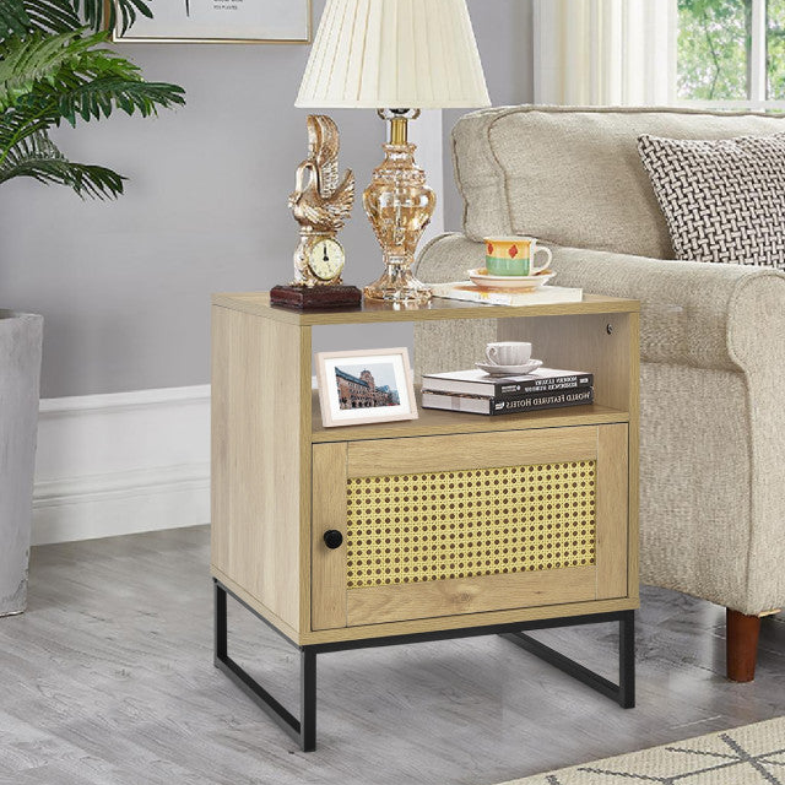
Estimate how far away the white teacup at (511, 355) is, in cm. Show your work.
Endpoints: (485, 354), (531, 354)
Actual size ≈ 7.1 cm
Size in pixels = 531 - 485 = 46 px
Focal length ≈ 2540 px
Distance = focal length · actual size / size in pixels = 2540 · 7.1 / 46 = 392.0 cm
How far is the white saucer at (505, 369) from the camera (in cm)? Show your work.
Endpoints: (477, 368), (543, 364)
Actual size ≈ 10.0 cm
Size in pixels = √((543 - 477)² + (368 - 364)²) = 66 px
Distance = focal length · actual size / size in pixels = 2540 · 10.0 / 66 = 384.8 cm
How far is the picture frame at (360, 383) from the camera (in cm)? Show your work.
Endpoints: (318, 390), (412, 382)
Actual size ≈ 13.4 cm
Size in pixels = √((412 - 318)² + (390 - 382)²) = 94 px
Distance = focal length · actual size / size in pixels = 2540 · 13.4 / 94 = 362.1 cm
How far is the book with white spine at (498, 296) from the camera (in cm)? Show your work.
Endpoints: (431, 291), (583, 298)
Actual size ≈ 22.7 cm
Size in pixels = √((583 - 431)² + (298 - 291)²) = 152 px
Distance = focal length · actual size / size in pixels = 2540 · 22.7 / 152 = 379.3 cm
